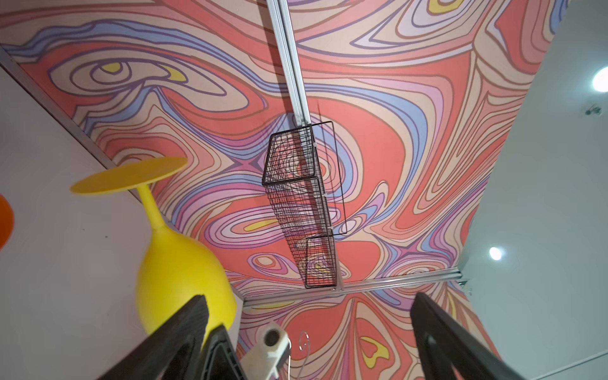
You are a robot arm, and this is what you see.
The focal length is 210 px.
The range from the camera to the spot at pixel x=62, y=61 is 372 mm.
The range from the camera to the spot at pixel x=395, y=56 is 406 mm.
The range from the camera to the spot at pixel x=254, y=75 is 412 mm.
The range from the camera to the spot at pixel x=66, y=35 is 351 mm.
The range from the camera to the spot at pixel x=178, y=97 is 428 mm.
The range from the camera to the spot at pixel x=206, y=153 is 514 mm.
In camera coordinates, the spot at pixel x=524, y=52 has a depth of 414 mm.
